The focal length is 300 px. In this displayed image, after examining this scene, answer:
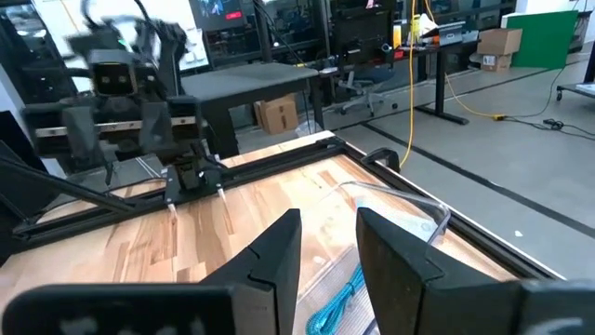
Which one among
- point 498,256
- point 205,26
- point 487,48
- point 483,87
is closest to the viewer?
point 498,256

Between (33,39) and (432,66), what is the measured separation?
4.50 meters

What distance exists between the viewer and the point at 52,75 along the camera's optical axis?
9.472 ft

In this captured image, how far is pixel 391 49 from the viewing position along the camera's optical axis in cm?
228.4

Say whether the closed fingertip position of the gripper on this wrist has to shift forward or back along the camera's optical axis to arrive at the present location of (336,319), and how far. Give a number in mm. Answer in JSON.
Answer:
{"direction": "forward", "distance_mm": 240}

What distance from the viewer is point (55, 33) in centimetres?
226.8

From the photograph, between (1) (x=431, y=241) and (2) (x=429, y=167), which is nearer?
(1) (x=431, y=241)

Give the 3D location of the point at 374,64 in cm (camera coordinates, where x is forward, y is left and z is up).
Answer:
(236.6, -55.7, 80.8)

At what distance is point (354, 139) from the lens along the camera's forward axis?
300.2 centimetres

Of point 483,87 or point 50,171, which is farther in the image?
point 483,87

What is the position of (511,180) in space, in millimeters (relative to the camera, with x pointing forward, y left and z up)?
(2021, -1411, -86)

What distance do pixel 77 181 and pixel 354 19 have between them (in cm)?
301.7

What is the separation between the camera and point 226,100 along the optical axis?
0.99 meters

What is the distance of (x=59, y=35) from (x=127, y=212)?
249.0 cm

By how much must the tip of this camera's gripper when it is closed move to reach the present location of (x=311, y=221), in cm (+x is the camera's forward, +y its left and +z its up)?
(42.5, -0.4, -7.6)

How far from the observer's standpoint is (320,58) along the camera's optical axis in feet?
11.79

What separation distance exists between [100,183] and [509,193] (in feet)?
11.12

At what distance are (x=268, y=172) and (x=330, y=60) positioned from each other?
1.95 m

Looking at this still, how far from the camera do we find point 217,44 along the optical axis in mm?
3104

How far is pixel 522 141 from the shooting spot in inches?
96.64

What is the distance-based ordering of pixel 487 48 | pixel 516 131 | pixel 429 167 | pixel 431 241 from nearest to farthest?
pixel 431 241 < pixel 429 167 < pixel 516 131 < pixel 487 48

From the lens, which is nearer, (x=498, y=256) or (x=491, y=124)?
(x=498, y=256)

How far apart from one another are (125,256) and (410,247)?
57.8 centimetres

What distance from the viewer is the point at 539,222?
64.77 inches

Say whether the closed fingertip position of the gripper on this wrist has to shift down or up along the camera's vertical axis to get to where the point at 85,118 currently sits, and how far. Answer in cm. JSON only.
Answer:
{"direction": "up", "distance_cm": 7.4}

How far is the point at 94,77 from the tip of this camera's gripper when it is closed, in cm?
35.8

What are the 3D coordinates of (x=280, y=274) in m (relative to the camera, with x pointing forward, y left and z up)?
(0.062, 0.005, -0.022)
